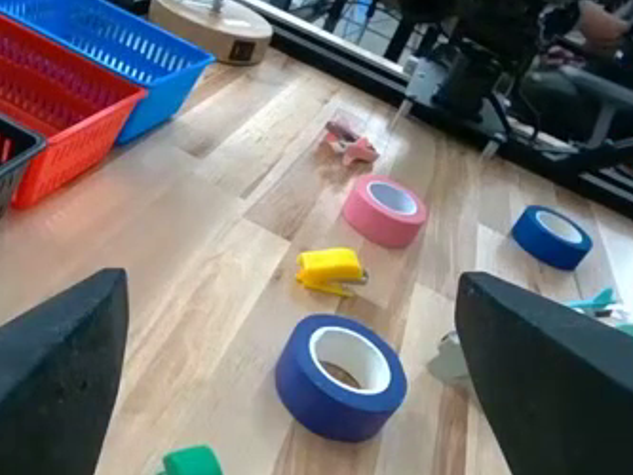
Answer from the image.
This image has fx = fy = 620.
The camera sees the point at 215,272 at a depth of 14.4 inches.
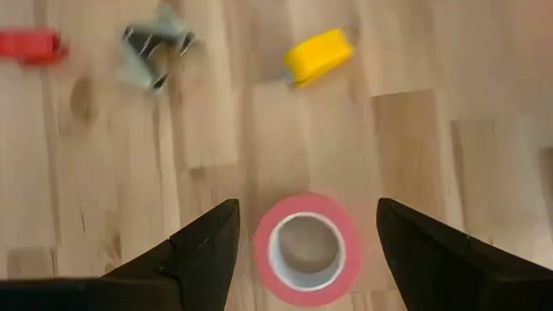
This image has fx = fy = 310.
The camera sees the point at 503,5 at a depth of 7.2 inches.
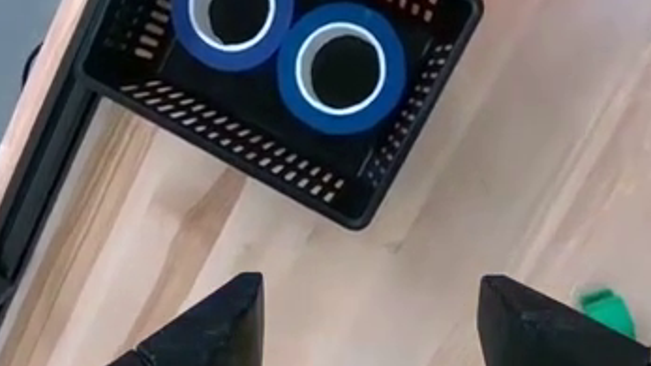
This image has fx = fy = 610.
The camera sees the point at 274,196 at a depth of 13.0 inches.
